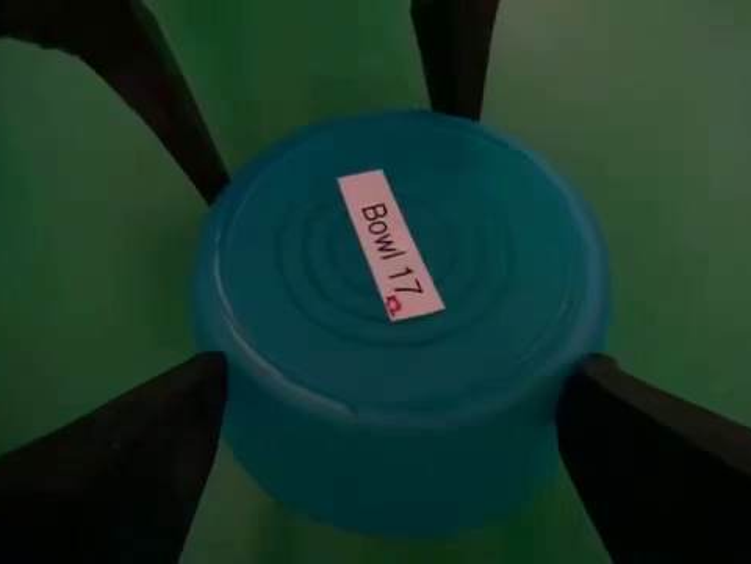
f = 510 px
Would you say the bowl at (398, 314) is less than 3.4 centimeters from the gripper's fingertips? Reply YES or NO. YES
